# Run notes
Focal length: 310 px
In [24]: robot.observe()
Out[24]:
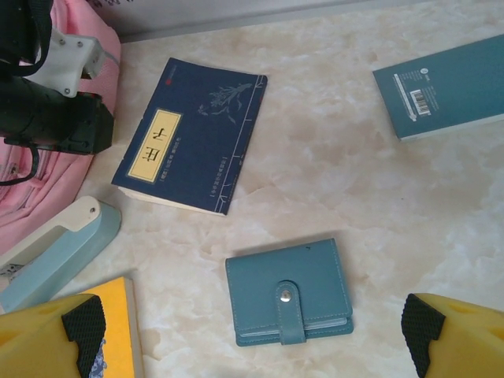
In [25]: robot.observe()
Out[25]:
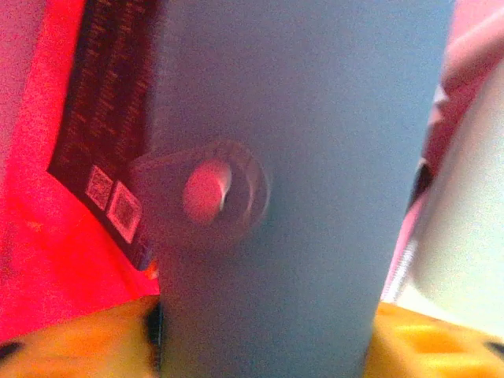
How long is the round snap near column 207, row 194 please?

0.014 m

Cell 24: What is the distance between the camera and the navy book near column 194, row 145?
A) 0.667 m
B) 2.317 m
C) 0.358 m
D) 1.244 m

C)

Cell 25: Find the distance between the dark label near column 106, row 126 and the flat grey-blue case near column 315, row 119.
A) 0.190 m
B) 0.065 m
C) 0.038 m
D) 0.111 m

A)

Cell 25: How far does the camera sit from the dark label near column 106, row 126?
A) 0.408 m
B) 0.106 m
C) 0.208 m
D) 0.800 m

C)

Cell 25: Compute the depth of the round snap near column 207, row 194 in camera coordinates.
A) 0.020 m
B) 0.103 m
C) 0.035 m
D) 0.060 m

D)

